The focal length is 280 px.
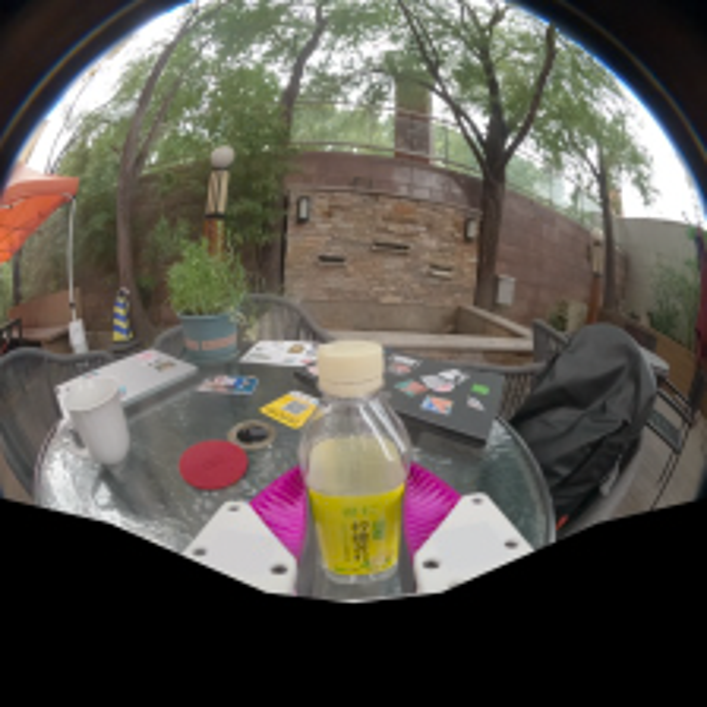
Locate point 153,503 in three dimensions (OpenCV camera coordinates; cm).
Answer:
(-21.1, 15.8, 19.1)

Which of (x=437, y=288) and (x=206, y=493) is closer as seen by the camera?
(x=206, y=493)

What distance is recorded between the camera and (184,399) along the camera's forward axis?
15.71 inches

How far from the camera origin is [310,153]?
2819mm

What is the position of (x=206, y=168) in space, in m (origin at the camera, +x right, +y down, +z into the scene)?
(-1.583, -1.951, 2.106)

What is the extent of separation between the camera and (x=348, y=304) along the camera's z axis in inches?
133.19

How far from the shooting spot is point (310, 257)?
10.311 feet

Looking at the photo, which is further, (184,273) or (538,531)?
(184,273)

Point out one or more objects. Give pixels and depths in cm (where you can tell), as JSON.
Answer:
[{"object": "backpack", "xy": [585, 396], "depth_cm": 38.6}, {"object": "round glass bench", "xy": [127, 475]}]

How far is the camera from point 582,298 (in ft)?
12.81

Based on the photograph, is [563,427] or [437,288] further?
[437,288]

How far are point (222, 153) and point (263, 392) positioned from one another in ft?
8.31

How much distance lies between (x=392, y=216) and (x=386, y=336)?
2.02 m

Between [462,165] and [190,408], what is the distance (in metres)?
4.29

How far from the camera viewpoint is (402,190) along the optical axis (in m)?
3.10

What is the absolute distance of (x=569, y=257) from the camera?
3.62m

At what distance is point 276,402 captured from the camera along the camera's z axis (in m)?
0.43

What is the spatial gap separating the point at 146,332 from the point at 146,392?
3.20 metres
